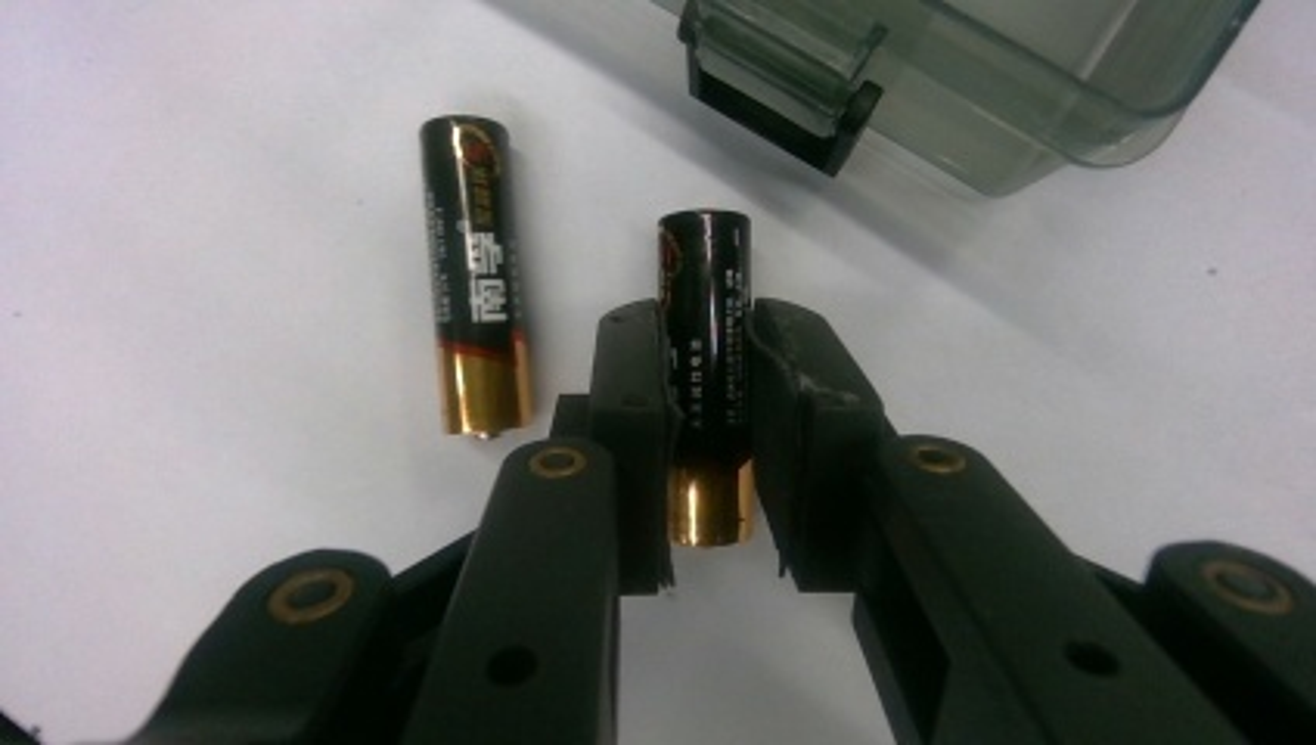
[INFO] the battery at (464, 141) longest visible dimension: 0.05 meters
[INFO] the battery at (464, 141) z distance from camera: 0.10 meters
